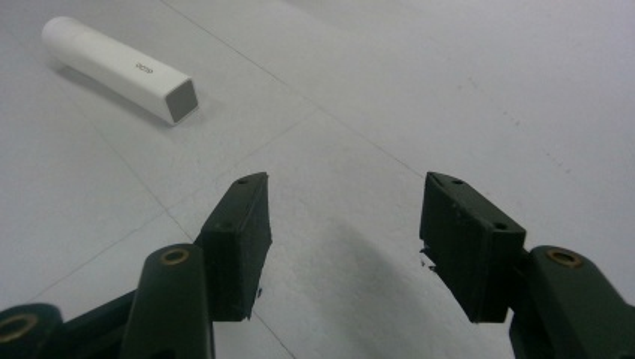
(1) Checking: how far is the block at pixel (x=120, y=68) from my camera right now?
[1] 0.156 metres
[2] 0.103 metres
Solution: 1
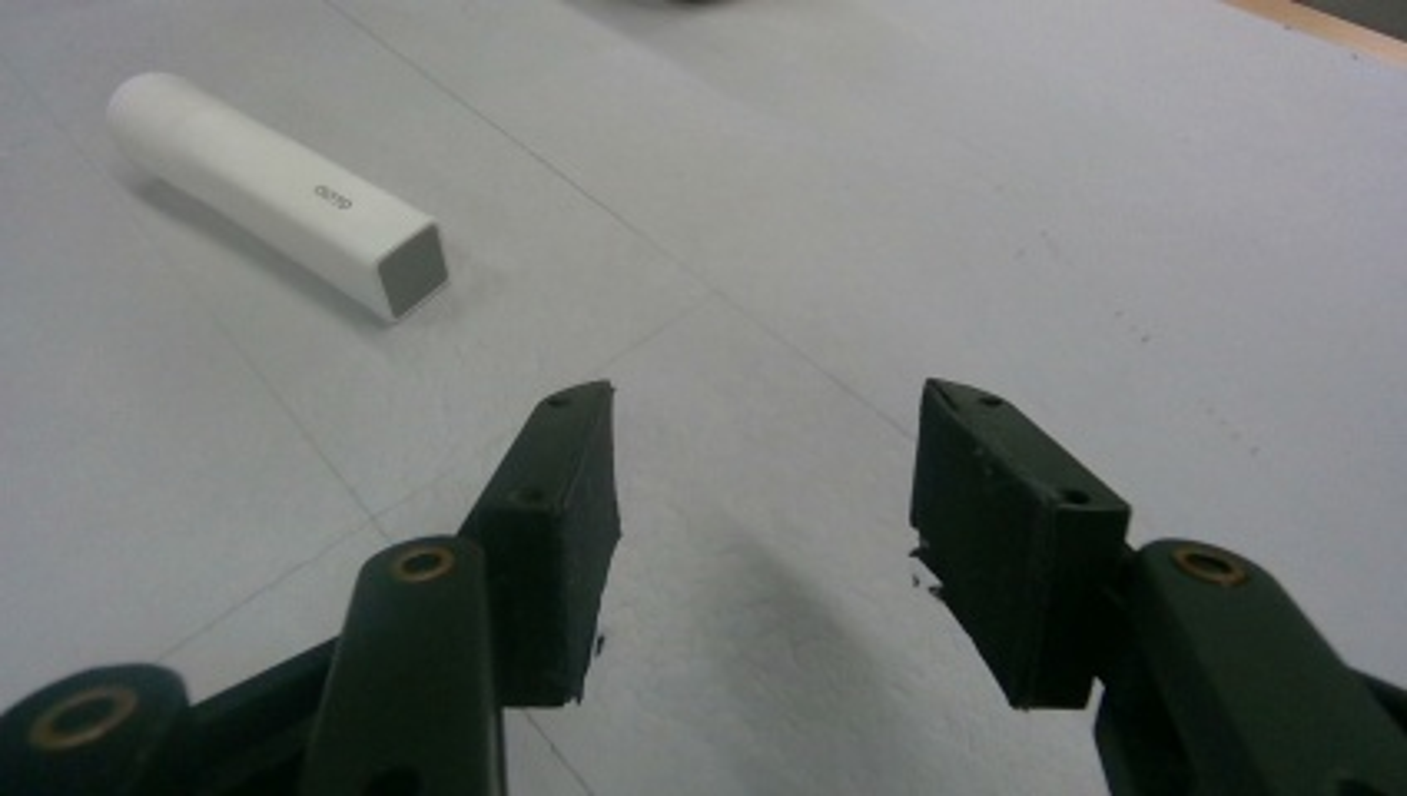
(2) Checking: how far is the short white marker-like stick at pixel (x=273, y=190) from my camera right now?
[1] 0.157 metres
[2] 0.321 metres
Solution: 1
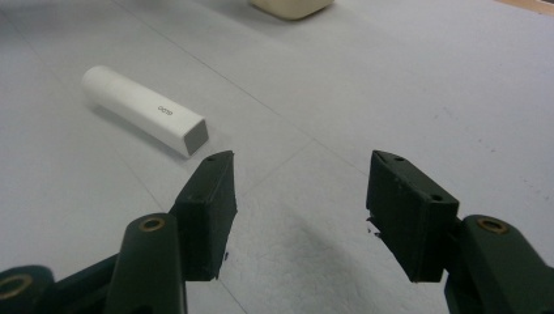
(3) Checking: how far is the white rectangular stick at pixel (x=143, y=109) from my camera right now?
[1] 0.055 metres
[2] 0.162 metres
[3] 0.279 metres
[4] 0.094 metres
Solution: 2
